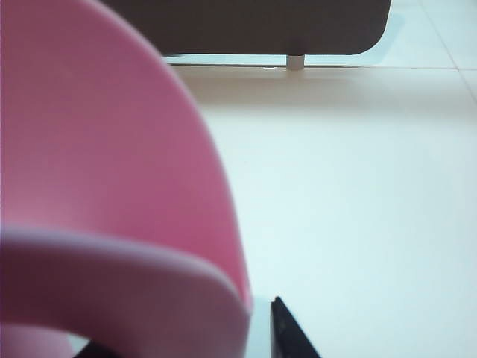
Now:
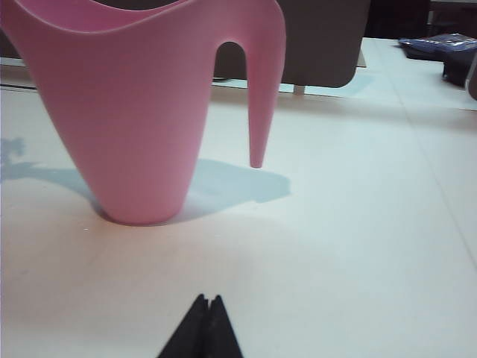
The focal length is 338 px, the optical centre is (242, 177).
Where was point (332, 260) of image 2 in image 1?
out of view
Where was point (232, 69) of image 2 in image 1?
[189, 41]
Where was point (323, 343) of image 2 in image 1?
out of view
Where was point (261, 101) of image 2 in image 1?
out of view
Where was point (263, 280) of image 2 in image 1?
out of view
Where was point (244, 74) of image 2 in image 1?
[209, 47]
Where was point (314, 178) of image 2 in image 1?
[347, 308]
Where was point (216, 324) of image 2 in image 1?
on the gripper
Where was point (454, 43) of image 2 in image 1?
out of view
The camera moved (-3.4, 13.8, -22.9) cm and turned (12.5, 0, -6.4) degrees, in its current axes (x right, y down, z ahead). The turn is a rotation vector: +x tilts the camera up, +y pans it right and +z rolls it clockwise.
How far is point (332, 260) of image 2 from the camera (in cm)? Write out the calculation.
Same point in image 1: out of view, so can't triangulate
Estimated depth ~ 30.9 cm
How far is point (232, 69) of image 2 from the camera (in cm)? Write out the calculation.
Same point in image 1: (189, 41)
Lens distortion: small
With the camera's turn undone = (189, 41) rotated by (-12.5, 0, 6.4) degrees = (203, 116)
Parallax in y = 116 - 69 = 47 px
Pixels from centre = 116 - 177 = -61 px
Depth = (focal length * move down - pixels from centre * move ahead) / parallax = (338 * 13.8 - (-61) * (-22.9)) / 47 = (4664.4 - 1396.9) / 47 = 3267.5 / 47 = 69.5 cm
